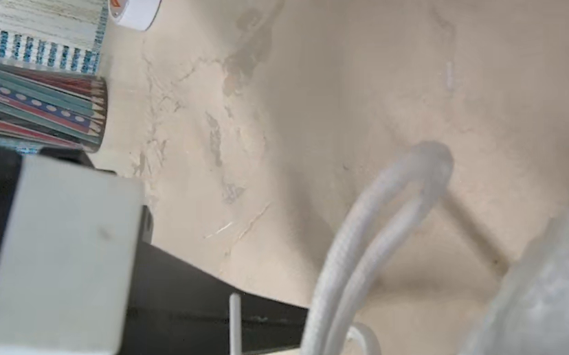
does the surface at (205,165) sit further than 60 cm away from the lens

no

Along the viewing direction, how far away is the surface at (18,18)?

roughly 58.7 cm

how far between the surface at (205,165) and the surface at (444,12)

roughly 19.3 cm

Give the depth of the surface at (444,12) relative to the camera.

roughly 16.1 cm

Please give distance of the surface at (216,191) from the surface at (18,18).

roughly 44.5 cm

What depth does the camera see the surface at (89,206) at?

roughly 8.3 cm

